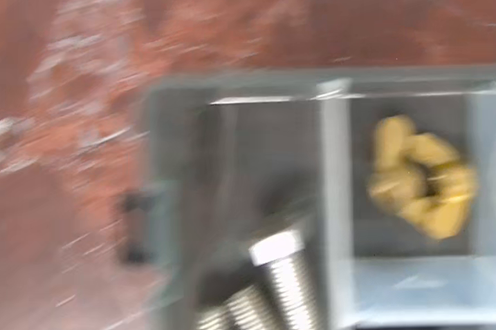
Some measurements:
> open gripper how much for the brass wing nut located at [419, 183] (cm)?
approx. 4.6 centimeters
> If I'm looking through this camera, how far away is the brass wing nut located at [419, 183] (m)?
approx. 0.196 meters
